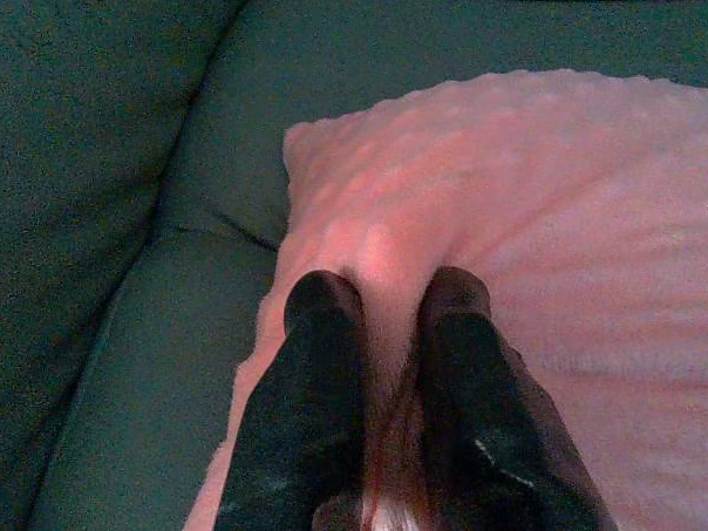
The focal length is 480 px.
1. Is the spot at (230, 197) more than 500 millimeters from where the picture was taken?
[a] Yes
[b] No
[b] No
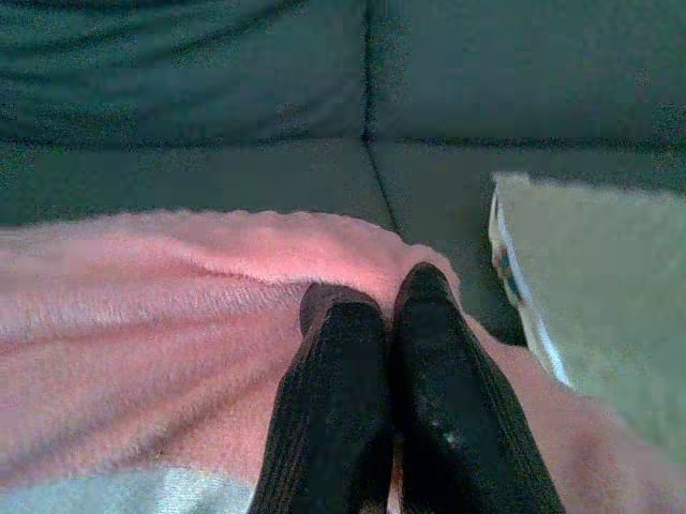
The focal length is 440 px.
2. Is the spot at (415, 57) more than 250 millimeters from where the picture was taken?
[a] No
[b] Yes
[b] Yes
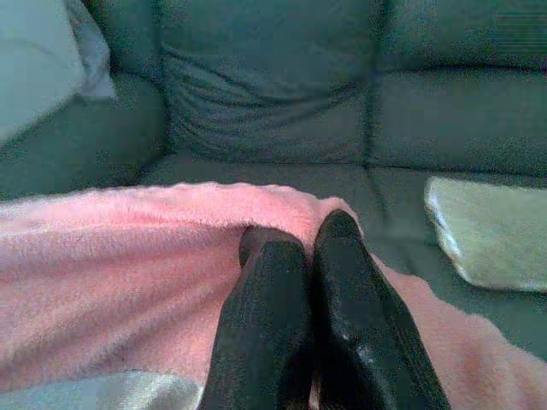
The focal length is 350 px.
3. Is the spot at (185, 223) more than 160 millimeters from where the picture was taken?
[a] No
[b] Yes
[a] No
